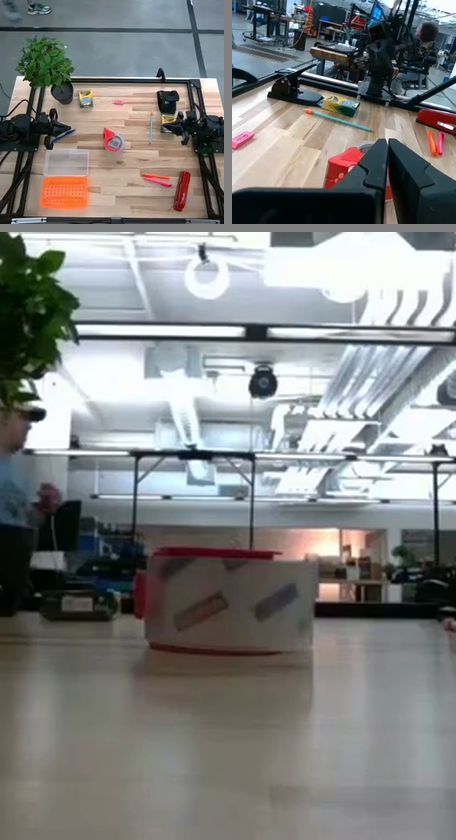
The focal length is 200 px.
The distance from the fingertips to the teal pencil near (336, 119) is forty-four centimetres.
